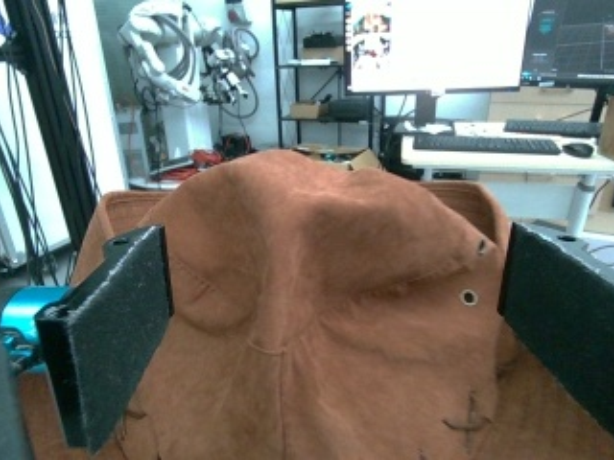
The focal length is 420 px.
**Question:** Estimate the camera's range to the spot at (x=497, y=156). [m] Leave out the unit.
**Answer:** 1.29

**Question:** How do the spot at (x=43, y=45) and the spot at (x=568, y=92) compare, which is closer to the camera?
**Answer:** spot at (x=43, y=45)

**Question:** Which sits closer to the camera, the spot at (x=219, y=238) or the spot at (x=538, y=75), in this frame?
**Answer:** spot at (x=219, y=238)

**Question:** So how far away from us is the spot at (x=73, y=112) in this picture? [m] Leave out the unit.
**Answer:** 1.24

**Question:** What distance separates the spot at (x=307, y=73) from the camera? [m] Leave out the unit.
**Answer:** 3.25

